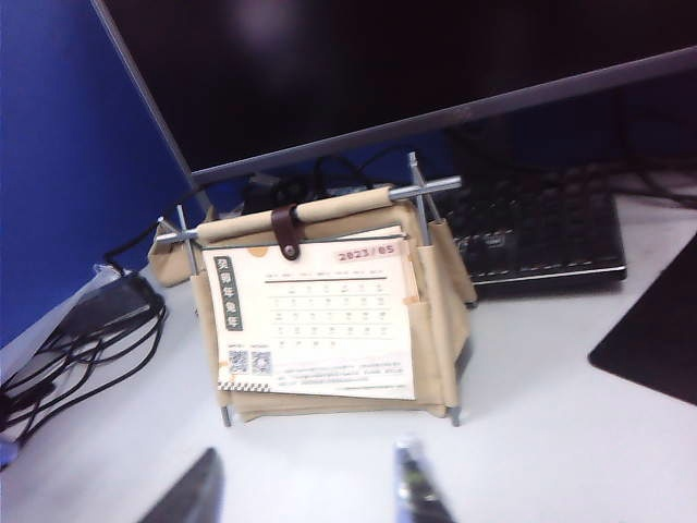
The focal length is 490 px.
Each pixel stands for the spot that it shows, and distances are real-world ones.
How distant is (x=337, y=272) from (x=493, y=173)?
9.88 inches

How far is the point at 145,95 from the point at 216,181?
0.377 ft

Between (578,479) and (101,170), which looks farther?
(101,170)

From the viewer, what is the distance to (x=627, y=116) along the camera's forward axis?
517 mm

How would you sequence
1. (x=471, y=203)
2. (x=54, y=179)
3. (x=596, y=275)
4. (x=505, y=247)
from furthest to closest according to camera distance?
(x=54, y=179) > (x=471, y=203) > (x=505, y=247) > (x=596, y=275)

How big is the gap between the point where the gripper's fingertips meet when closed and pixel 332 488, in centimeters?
25.1

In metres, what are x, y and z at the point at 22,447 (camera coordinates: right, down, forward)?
(-0.321, 0.181, 0.478)

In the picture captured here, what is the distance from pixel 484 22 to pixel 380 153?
26.8cm

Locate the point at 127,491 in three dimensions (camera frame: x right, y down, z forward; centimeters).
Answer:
(-17.4, 17.7, 38.1)

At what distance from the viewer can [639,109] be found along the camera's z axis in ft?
1.673

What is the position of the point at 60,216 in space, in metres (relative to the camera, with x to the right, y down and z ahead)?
(-0.394, -0.058, 0.666)

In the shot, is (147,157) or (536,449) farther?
(147,157)

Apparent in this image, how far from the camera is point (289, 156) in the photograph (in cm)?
52.5

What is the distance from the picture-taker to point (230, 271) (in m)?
0.381

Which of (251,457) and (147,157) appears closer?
(251,457)

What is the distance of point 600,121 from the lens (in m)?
0.529

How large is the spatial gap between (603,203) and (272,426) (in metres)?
0.327

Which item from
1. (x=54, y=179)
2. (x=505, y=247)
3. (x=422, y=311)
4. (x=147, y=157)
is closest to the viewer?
(x=422, y=311)

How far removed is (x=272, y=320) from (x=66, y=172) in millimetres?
469

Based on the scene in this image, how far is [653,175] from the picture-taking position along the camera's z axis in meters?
0.511

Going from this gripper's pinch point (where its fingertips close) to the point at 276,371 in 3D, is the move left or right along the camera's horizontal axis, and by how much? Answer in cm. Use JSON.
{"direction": "left", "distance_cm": 5.1}

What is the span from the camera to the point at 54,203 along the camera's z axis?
65.9 centimetres

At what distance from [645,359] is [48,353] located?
25.59 inches

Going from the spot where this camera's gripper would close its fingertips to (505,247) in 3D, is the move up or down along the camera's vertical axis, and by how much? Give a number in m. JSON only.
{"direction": "up", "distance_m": 0.048}

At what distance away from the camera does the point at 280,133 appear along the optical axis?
51.2 centimetres

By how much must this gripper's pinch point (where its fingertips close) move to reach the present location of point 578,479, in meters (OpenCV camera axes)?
(0.132, 0.084, 0.177)

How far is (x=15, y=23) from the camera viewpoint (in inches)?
23.65
